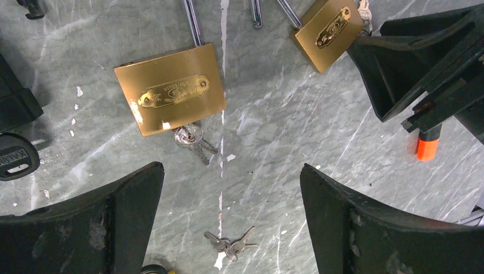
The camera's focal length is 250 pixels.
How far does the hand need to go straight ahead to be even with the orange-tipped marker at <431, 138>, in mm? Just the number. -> 127
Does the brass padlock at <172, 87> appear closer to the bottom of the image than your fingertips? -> no
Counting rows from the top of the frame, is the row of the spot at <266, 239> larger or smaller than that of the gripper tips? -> larger
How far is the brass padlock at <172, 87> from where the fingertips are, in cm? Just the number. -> 6.8
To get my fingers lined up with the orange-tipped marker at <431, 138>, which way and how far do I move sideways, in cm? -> right: 25.8
